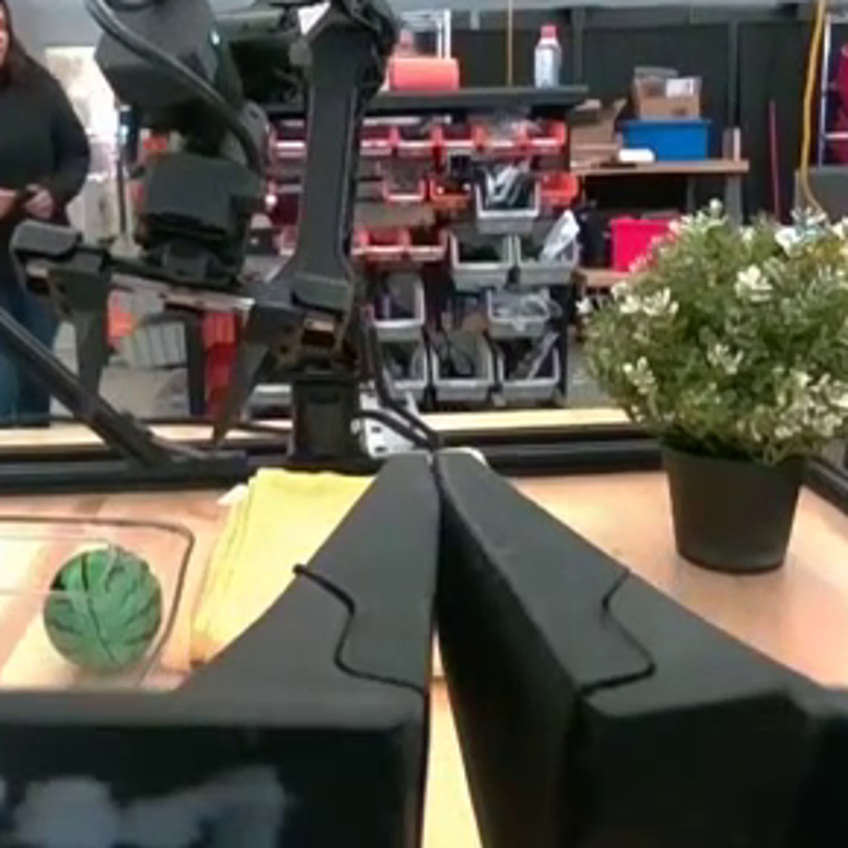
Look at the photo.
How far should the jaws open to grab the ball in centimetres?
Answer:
5.7
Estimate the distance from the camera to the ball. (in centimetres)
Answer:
47.6
